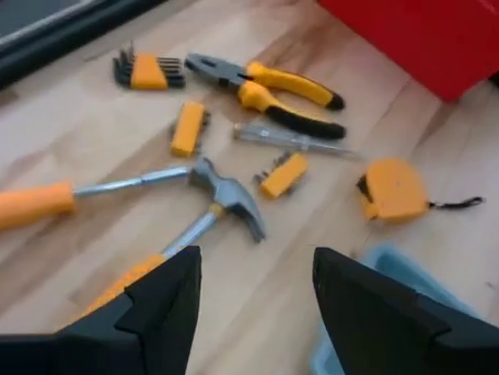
Would you need to slide right to line up with the tape measure at (393, 189)? Yes or no? Yes.
What advance is still needed to bring the fingertips level with the tape measure at (393, 189)? 8 inches.
